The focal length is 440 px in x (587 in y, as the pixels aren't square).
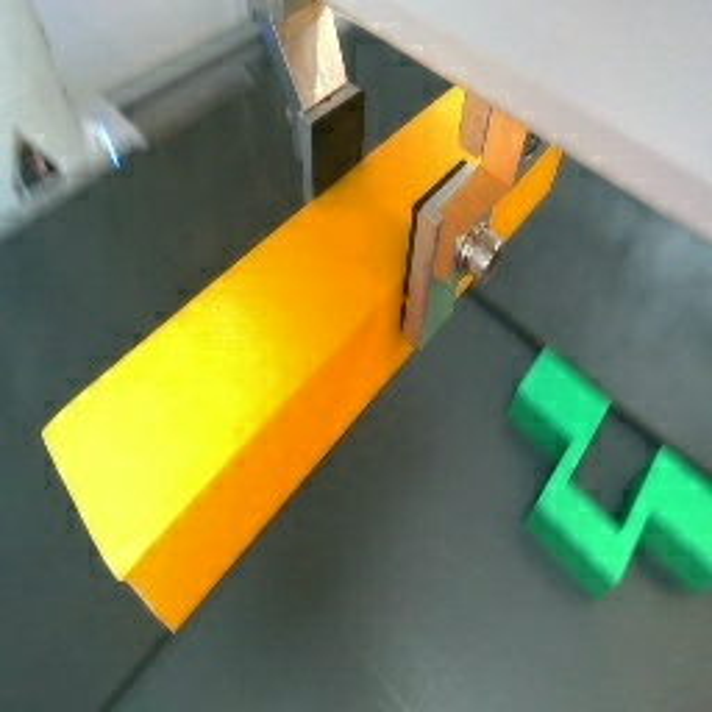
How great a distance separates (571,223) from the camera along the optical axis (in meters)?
0.36

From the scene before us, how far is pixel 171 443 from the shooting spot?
0.11 metres

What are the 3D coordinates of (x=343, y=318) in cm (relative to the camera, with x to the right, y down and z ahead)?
(-0.1, -0.9, 13.1)

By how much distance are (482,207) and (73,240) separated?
0.24 m

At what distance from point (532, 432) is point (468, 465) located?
0.194 ft

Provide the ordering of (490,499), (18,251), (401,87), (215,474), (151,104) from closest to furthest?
(215,474), (18,251), (490,499), (401,87), (151,104)

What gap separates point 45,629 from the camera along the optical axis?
0.25 meters

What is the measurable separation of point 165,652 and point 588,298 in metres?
0.38

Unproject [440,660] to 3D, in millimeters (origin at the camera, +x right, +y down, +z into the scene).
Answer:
(62, 151, 289)

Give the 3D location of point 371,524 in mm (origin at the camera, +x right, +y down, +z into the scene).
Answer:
(18, 94, 332)

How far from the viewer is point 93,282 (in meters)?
0.26

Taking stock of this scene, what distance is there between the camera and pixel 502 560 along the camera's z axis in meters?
0.32

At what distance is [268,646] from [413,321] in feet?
0.75

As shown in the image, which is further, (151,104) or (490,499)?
(151,104)

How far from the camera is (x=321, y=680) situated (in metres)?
0.28

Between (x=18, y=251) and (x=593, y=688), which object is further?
(x=593, y=688)

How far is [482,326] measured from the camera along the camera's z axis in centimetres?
42.5

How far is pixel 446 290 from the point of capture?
0.458 ft

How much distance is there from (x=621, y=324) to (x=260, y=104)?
32.0 cm

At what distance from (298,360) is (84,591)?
0.22 meters

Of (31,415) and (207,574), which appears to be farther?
(31,415)

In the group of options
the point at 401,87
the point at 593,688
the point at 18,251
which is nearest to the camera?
the point at 18,251

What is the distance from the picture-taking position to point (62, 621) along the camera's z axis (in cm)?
25.3
